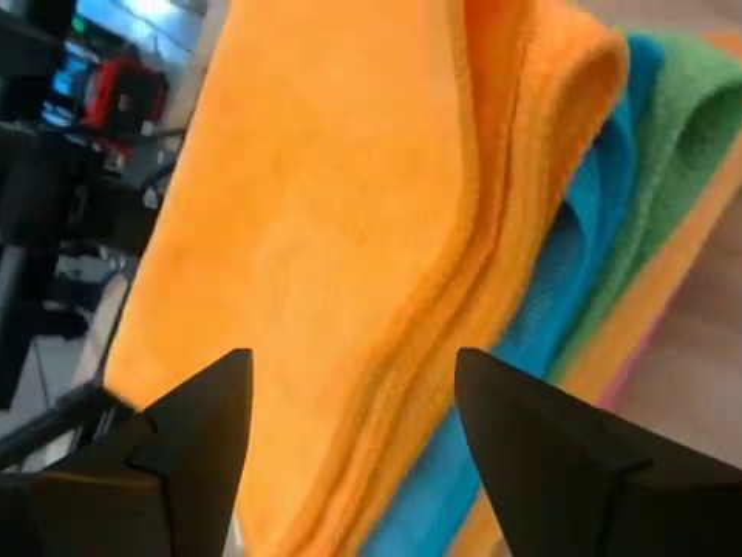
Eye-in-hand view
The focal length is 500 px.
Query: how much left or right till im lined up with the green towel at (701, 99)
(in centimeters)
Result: I'd say 7.1 cm right.
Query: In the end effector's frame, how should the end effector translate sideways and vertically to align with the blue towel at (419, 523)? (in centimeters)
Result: Move 2.0 cm right and 6.2 cm down.
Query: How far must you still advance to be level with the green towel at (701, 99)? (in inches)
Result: That'd be 0.6 in.
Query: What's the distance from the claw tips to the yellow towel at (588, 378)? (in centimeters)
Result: Looks like 7.1 cm.
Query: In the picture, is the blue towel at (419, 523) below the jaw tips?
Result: Yes.
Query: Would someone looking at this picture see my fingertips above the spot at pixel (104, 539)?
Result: Yes.
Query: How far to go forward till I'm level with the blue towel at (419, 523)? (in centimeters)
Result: Approx. 1.6 cm.
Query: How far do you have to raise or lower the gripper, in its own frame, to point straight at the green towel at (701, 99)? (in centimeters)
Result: It's 5.5 cm up.
